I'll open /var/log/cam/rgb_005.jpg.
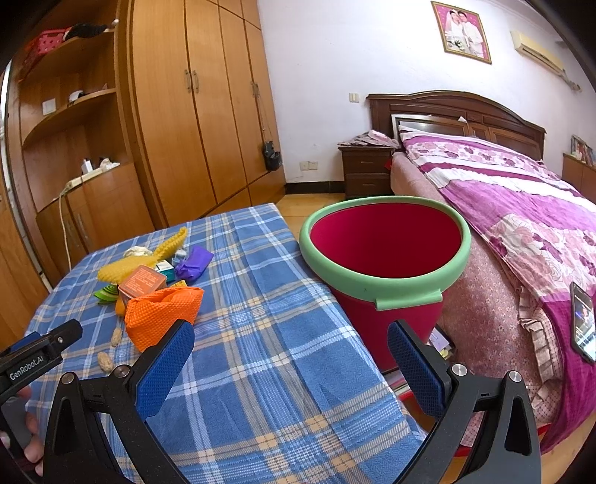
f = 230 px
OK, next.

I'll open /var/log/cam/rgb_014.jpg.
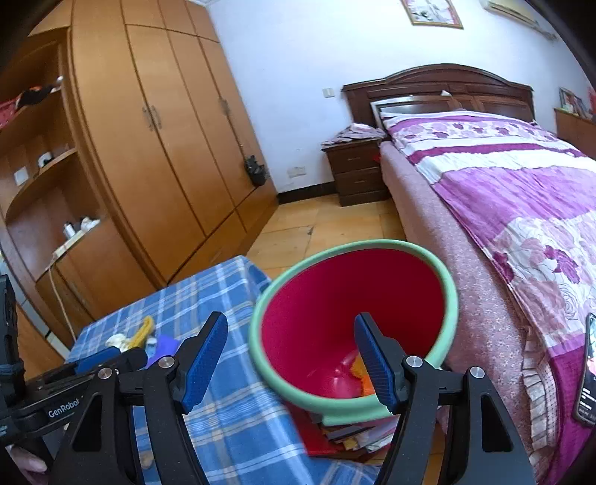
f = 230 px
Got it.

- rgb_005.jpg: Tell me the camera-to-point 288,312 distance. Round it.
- about 23 cm
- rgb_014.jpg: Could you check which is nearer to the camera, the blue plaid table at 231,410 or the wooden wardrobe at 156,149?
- the blue plaid table
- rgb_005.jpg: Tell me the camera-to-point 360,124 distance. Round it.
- about 181 cm
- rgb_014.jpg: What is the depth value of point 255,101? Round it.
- about 177 cm
